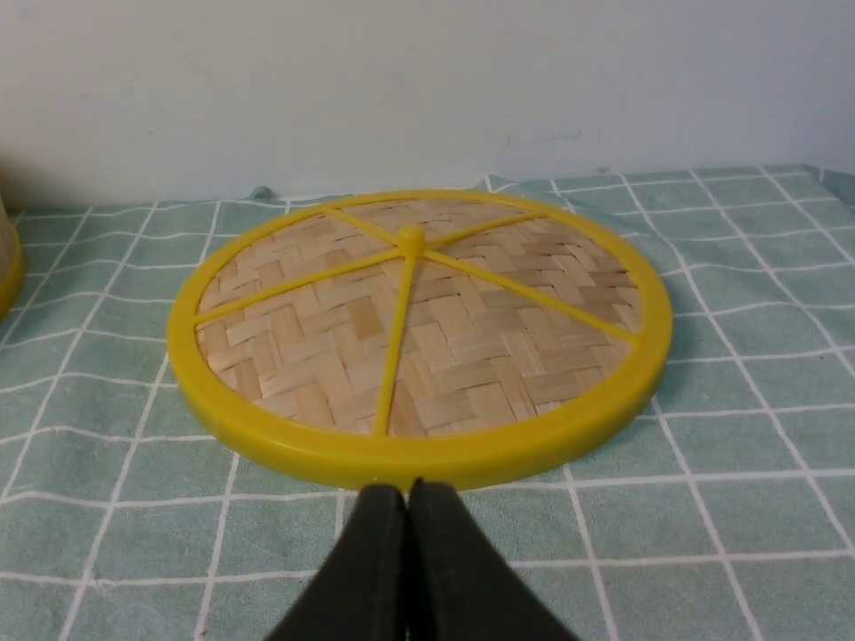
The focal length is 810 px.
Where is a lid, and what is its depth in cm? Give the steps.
Location: (416, 356)
Opposite edges: (168, 337), (671, 341)
Apparent span = sqrt((671 - 168)**2 + (341 - 337)**2) = 503 px
Real span ~ 23.9 cm
Depth = focal length * real span / apparent span = 810 * 23.9 / 503 = 38.5 cm
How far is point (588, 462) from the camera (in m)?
0.332
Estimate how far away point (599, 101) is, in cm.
52.1
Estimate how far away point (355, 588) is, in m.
0.086
